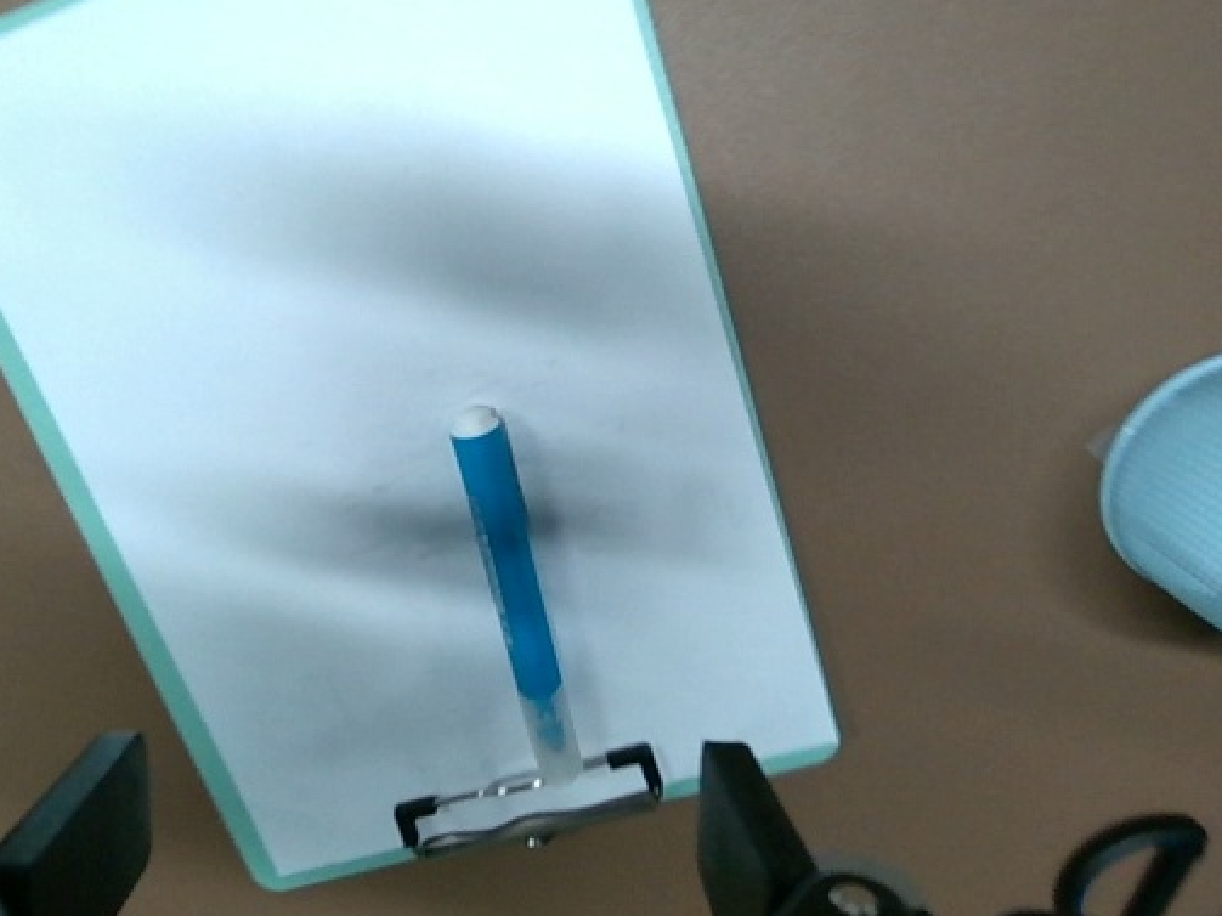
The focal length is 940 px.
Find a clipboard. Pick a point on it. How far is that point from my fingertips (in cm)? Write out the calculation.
Where the fingertips would meet: pixel (432, 764), depth: about 16.4 cm
Clipboard: pixel (329, 176), depth: about 27.7 cm
Forward = object depth - fingertip depth = 27.7 - 16.4 = 11.3 cm
Right of the fingertips: about -3.8 cm
Down from the fingertips: about -13.2 cm
Distance = sqrt(forward^2 + right^2 + down^2) = sqrt(11.3^2 + (-3.8)^2 + (-13.2)^2) = 17.8 cm
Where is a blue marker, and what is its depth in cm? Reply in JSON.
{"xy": [479, 436], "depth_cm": 28.5}
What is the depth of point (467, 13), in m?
0.263
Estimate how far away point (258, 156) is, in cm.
27.7
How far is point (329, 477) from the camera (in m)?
0.305
